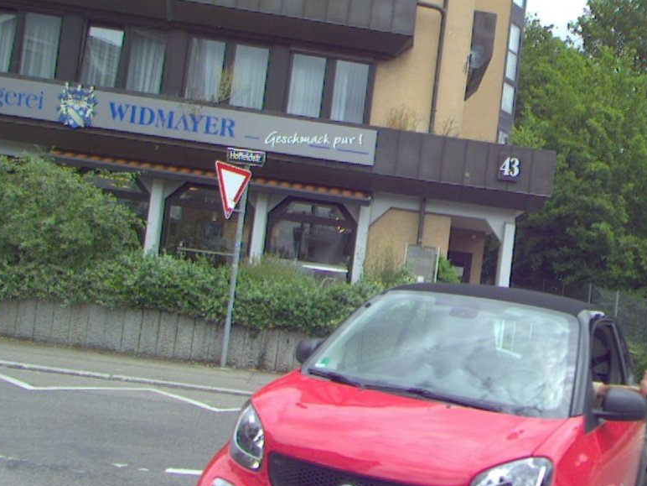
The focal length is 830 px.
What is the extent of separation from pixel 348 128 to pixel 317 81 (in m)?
1.71

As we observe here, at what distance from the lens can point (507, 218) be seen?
53.9ft

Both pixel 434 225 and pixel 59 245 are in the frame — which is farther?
pixel 434 225

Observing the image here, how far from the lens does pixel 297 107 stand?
17325 millimetres

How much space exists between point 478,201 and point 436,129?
170 centimetres

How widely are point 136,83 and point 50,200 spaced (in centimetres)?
535

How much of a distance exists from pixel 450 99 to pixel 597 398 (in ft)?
44.6

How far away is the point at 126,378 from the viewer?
10.8 meters

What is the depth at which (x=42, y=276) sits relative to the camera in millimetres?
12895

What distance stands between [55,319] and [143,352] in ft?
4.38

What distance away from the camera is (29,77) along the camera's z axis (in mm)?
17668

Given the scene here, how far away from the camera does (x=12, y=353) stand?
11896 mm

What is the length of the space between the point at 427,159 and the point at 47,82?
7.18m

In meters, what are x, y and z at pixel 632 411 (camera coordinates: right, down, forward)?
(1.36, 0.71, 3.46)

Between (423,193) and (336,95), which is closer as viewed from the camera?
(423,193)

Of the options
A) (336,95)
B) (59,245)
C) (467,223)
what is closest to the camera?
(59,245)

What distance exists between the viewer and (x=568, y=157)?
27187 mm

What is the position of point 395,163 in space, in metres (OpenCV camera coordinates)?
(1.45, -1.49, 16.09)

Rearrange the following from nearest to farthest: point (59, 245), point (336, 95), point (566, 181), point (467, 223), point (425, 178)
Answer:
point (59, 245) → point (425, 178) → point (336, 95) → point (467, 223) → point (566, 181)

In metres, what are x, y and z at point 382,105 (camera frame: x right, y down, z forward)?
(1.24, -2.67, 16.87)

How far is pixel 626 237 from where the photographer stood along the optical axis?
75.2ft

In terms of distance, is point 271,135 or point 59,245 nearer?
point 59,245

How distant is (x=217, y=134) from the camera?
641 inches
